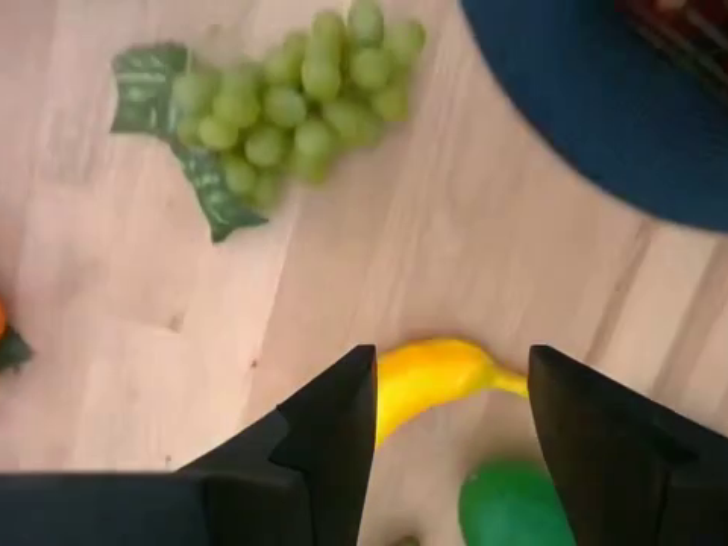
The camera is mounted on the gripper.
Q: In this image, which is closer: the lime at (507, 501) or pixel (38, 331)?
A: lime at (507, 501)
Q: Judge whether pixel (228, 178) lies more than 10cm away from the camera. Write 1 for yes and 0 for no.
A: 1
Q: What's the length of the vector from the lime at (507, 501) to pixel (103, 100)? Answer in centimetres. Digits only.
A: 30.1
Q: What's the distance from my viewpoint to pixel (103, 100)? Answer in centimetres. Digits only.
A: 26.9
